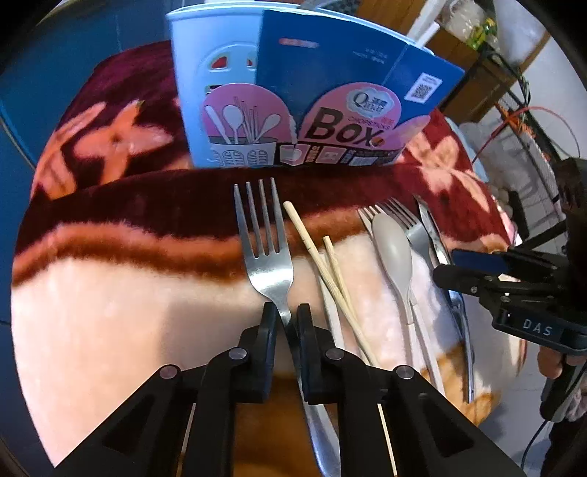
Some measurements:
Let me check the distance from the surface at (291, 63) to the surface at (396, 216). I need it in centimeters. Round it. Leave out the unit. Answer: 13
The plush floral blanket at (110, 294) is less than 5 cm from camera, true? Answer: nope
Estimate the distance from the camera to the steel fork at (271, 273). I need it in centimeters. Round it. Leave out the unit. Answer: 13
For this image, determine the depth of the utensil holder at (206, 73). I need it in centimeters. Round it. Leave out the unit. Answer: 8
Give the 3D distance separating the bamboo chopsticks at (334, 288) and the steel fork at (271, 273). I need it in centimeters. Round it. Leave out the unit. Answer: 4
